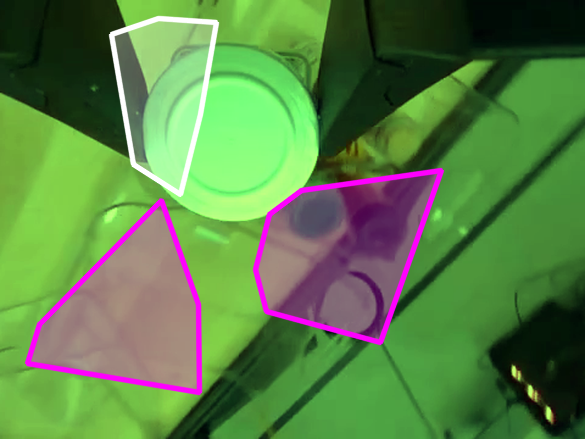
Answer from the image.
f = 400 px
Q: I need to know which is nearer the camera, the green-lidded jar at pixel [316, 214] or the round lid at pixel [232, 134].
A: round lid
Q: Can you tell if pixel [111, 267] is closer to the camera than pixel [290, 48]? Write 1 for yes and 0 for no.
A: 0
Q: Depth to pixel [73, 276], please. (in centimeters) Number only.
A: 40.7
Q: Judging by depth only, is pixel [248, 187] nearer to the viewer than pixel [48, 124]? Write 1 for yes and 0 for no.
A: 1
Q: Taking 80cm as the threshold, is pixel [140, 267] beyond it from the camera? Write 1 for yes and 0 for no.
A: 0
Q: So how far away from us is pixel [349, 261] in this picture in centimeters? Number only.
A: 44.7
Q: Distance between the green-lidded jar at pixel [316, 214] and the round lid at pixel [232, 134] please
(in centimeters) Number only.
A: 20.1
